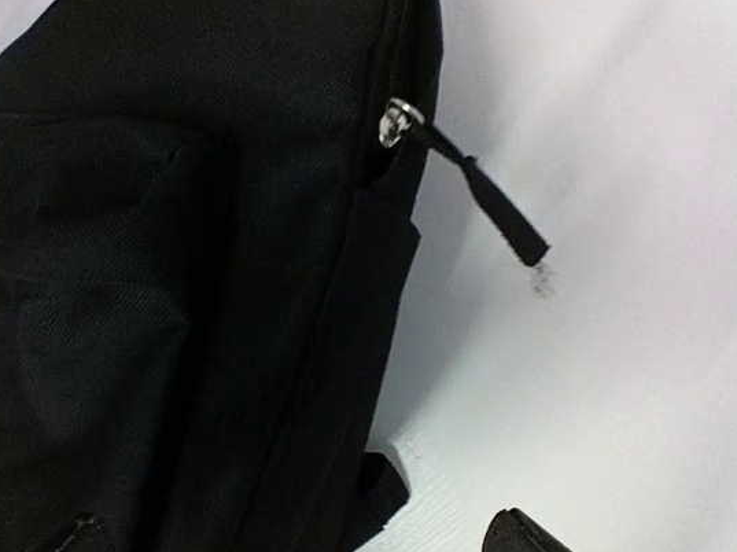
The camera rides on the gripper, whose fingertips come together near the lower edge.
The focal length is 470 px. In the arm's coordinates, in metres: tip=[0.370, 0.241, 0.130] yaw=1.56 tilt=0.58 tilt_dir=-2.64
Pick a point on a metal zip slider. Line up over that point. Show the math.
Metal zip slider: pixel (395, 122)
Where the gripper would land: (391, 418)
Error right in the picture: about 0.016 m
Error up in the picture: about 0.098 m
Picture right, in the arm's axes = (cos(yaw), sin(yaw)) = (cos(1.56), sin(1.56)) = (0.011, 1.000)
Picture up, in the arm's axes = (-sin(yaw), cos(yaw)) = (-1.000, 0.011)
Move = error right * picture right + error up * picture up = 0.016 * (0.011, 1.000) + 0.098 * (-1.000, 0.011) = (-0.098, 0.017) m
Target = tip + move = (0.370, 0.241) + (-0.098, 0.017) = (0.272, 0.258) m
Distance to move = sqrt((-0.098)^2 + 0.017^2) = 0.099 m
Lined up to begin with (within 0.02 m)? 0.099 >= 0.02, so no
